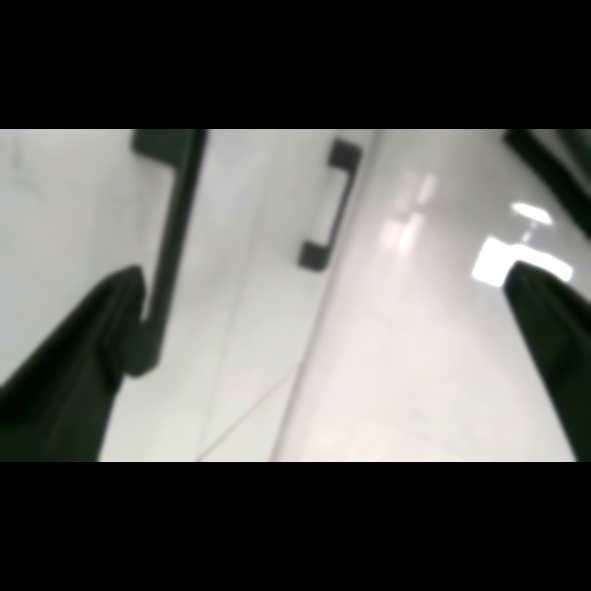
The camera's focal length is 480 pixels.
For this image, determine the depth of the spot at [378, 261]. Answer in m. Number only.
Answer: 0.557
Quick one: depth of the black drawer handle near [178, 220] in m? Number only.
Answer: 0.175
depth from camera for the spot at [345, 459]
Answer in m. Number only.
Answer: 0.636
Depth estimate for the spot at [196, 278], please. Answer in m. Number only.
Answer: 0.264
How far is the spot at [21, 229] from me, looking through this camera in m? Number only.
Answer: 0.125
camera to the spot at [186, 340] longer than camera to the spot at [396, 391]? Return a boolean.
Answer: false
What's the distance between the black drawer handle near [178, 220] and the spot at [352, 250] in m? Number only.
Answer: 0.404
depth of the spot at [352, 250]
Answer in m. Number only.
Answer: 0.562
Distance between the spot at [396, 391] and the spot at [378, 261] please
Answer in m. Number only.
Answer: 0.165
